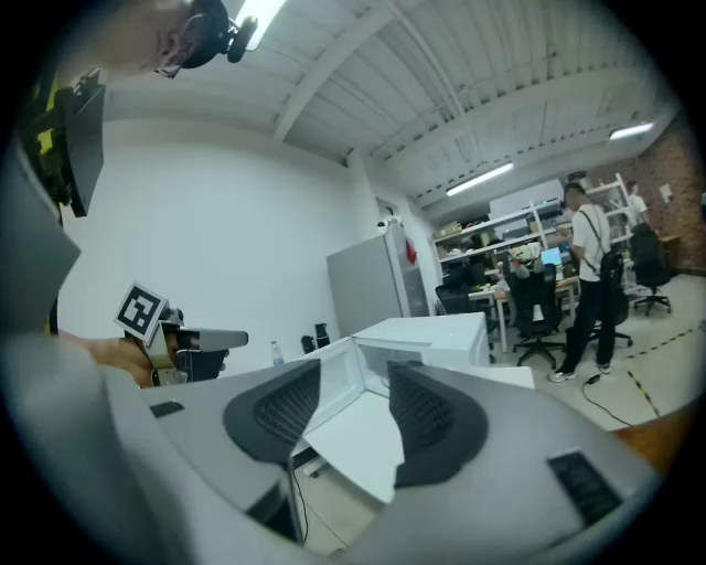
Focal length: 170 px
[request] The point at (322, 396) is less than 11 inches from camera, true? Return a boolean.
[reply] False
